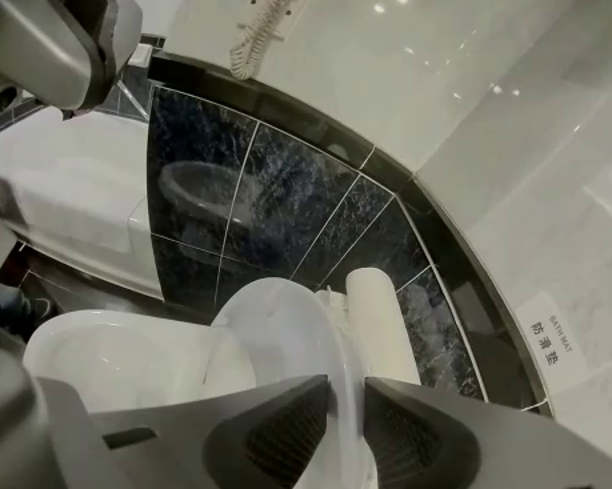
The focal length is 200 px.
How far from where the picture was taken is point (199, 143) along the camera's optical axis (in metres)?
0.40

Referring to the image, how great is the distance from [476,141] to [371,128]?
0.20m

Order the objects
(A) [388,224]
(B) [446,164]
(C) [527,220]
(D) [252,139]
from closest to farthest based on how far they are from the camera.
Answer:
(C) [527,220]
(B) [446,164]
(D) [252,139]
(A) [388,224]

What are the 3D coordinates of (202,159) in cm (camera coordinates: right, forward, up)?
(-22.9, 42.3, 18.7)

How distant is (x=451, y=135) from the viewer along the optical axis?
1.094 feet

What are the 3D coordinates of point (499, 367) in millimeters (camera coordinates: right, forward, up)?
(209, 131, -131)

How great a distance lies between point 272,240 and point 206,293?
0.42m

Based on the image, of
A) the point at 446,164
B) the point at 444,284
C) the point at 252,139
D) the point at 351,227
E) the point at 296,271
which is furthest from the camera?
the point at 296,271

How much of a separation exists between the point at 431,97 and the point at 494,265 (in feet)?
1.10

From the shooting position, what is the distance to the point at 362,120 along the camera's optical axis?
355 mm

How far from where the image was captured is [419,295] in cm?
28.8

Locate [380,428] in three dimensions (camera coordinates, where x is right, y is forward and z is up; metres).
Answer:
(0.033, 0.070, -0.091)

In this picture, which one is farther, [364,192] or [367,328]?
[364,192]

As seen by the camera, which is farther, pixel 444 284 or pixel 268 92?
pixel 268 92

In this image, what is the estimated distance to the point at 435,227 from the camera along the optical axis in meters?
0.31

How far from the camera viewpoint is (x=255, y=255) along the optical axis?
61.7 centimetres

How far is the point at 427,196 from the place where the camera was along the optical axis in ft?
1.14

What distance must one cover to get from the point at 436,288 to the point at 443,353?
10.0 centimetres

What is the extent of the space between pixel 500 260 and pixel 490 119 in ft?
0.90

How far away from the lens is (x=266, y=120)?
1.210 feet

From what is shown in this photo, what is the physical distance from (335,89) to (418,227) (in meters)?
0.30

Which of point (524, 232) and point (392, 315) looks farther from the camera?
point (392, 315)

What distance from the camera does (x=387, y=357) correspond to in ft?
0.73
